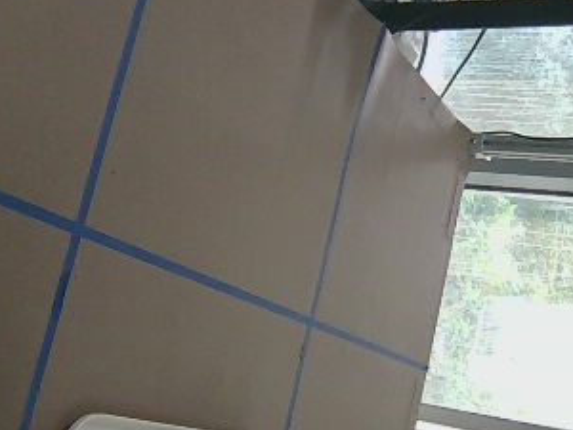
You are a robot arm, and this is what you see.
i need the depth for the point at 329,379
Answer:
Looks like 114.4 cm.
I want the one farther from the camera, the point at 31,213 or the point at 155,136.
Answer:
The point at 155,136.
Between the point at 46,140 and the point at 308,394, which is further from where the shot was taken?
Answer:
The point at 308,394 sits farther back.
Which one is more in the foreground, the point at 136,354 or the point at 327,104?
Answer:
Going with the point at 136,354.
Estimate how far the point at 329,379 lies from the point at 308,394 in the physical scene.
Answer:
Estimated: 4.9 cm.
